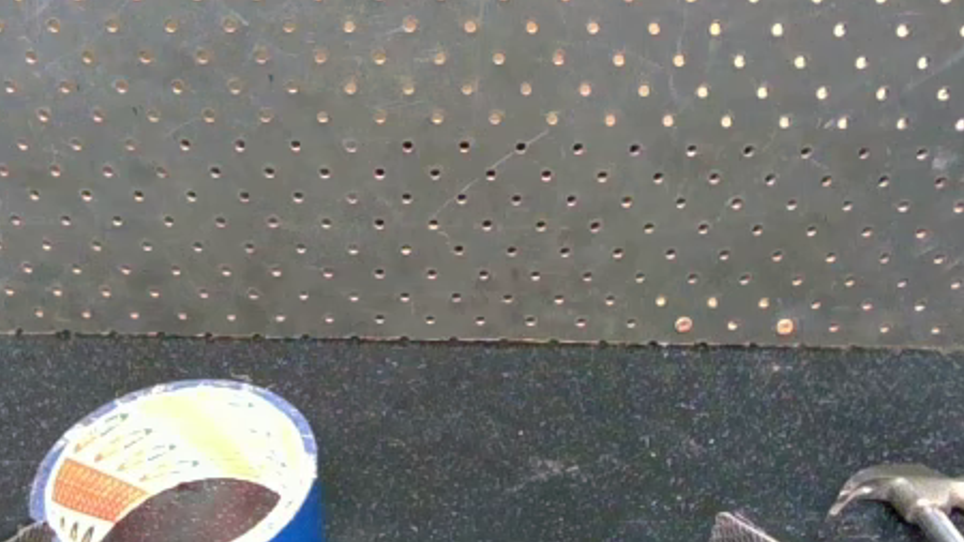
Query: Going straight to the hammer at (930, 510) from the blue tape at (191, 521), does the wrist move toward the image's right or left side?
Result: Right
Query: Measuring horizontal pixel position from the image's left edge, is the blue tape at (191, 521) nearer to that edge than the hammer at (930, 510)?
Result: Yes
